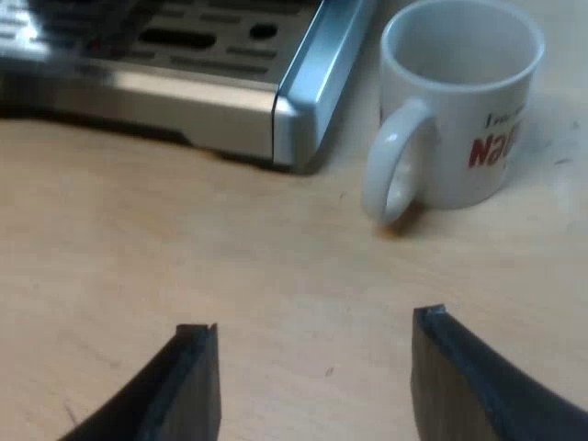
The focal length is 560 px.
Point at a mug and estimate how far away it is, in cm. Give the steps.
Location: (459, 119)
Endpoints: (379, 106), (519, 122)
Apparent size = √((519 - 379)² + (122 - 106)²) = 141 px
True size ≈ 7.4 cm
Depth = focal length · true size / apparent size = 560 · 7.4 / 141 = 29.4 cm
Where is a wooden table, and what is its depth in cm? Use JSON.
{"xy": [184, 239], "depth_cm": 34.7}
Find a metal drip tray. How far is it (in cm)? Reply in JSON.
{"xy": [303, 101], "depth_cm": 33.8}
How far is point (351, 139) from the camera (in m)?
0.388
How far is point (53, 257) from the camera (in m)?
0.346
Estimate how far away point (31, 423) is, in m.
0.284
